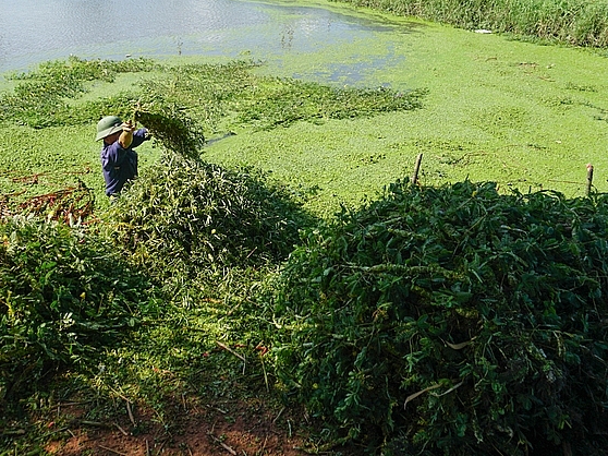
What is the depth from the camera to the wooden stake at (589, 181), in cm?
367.2
